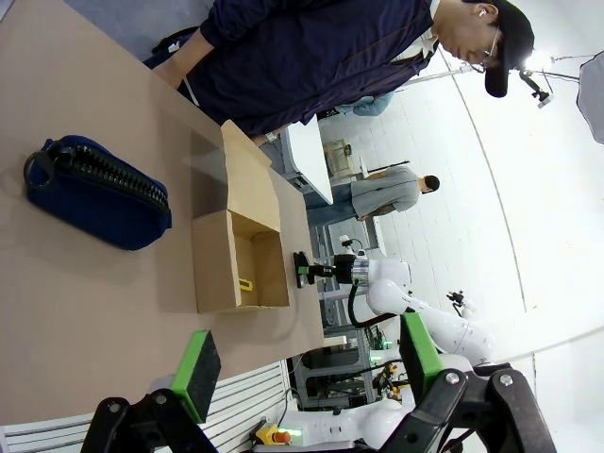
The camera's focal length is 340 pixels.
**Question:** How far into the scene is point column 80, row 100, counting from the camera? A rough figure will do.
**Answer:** 41 centimeters.

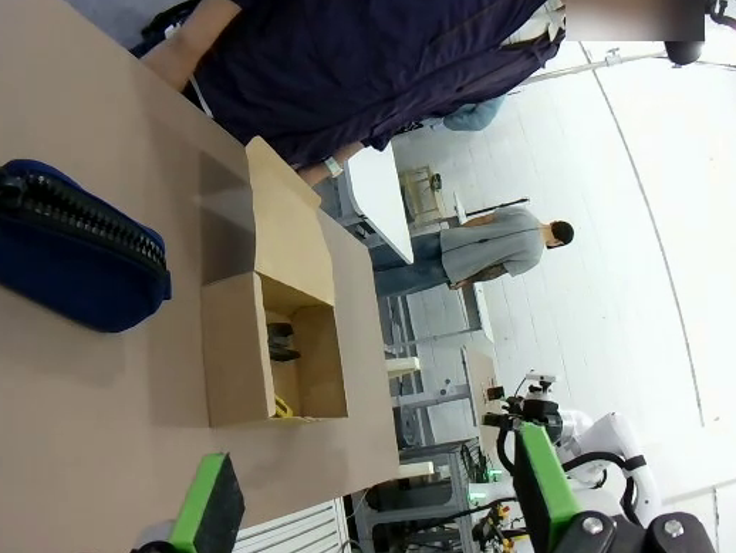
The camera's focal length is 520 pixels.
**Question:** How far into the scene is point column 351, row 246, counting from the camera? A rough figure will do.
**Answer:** 124 centimeters.

